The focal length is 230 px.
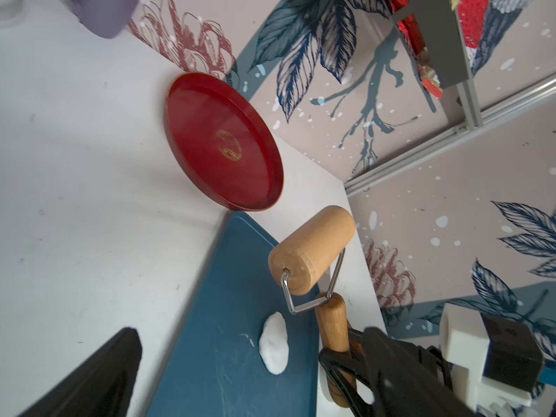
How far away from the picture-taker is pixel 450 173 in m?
0.80

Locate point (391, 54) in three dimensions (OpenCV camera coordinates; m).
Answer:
(0.263, -0.339, 0.575)

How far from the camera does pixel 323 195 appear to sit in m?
0.77

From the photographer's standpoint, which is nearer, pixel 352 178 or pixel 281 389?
pixel 281 389

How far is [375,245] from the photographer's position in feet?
2.94

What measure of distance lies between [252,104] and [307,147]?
0.832ft

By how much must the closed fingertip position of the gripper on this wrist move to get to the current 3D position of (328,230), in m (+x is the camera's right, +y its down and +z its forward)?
(0.053, -0.031, 0.112)

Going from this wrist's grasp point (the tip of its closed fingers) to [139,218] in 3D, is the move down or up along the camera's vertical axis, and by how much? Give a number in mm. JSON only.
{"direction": "up", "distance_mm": 36}

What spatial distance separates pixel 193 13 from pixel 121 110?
0.23 meters

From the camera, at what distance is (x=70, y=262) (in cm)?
22.1

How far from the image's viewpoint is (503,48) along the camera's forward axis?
1.967 ft

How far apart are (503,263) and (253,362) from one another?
70.0cm

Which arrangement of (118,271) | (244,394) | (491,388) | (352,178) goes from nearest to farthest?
(491,388) < (118,271) < (244,394) < (352,178)

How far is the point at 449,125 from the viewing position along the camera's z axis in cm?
81.9

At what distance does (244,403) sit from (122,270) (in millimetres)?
223

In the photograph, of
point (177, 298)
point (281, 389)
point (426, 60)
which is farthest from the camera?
point (426, 60)

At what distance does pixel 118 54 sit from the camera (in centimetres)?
36.0

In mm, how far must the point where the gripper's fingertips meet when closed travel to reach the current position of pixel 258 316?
305

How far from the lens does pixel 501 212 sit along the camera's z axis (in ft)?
2.29

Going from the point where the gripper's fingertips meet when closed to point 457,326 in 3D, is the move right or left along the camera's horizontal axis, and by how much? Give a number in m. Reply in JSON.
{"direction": "right", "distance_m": 0.135}

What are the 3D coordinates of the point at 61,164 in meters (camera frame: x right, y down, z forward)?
(-0.250, -0.047, 0.244)

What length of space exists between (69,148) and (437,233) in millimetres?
916

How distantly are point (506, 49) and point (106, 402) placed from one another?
35.16 inches

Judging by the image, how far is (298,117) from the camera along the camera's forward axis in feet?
2.23

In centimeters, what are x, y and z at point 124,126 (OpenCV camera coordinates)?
(-22.8, -11.4, 32.2)

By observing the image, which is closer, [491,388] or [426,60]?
[491,388]

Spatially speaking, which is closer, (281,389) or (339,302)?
(339,302)
